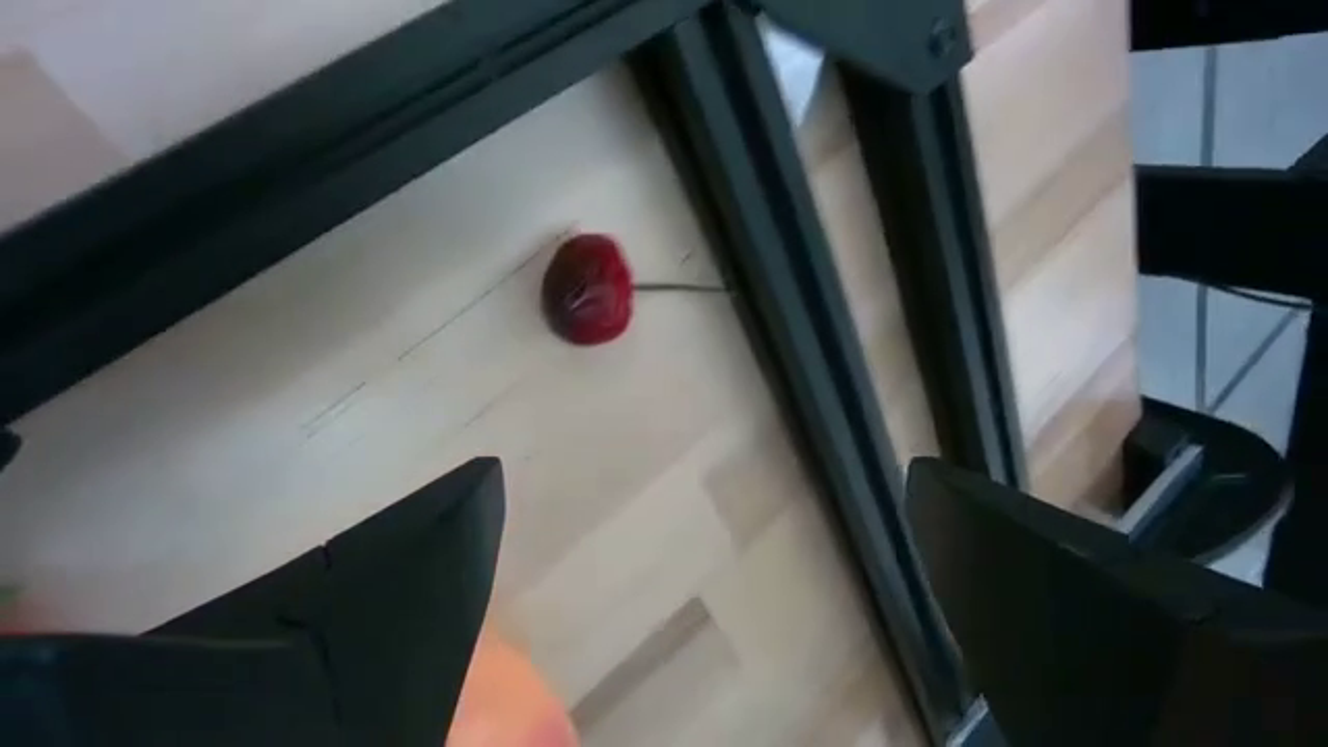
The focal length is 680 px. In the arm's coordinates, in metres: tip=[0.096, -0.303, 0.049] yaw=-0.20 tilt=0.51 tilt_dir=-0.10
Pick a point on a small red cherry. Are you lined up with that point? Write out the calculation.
Small red cherry: at (588, 277)
Spot straight below the gripper: (585, 384)
Error right in the image ≈ -0.006 m
Error up in the image ≈ 0.027 m
Image right, in the arm's axes = (cos(yaw), sin(yaw)) = (cos(-0.20), sin(-0.20)) = (0.980, -0.199)
Image up, in the arm's axes = (-sin(yaw), cos(yaw)) = (0.199, 0.980)
Move = error right × image right + error up × image up = -0.006 × (0.980, -0.199) + 0.027 × (0.199, 0.980) = (-0.001, 0.028) m
New position = tip + move = (0.096, -0.303) + (-0.001, 0.028) = (0.095, -0.275) m
Distance to move = √((-0.001)² + 0.028²) = 0.028 m
Lined up (within 0.02 m)? 0.028 ≥ 0.02, so no
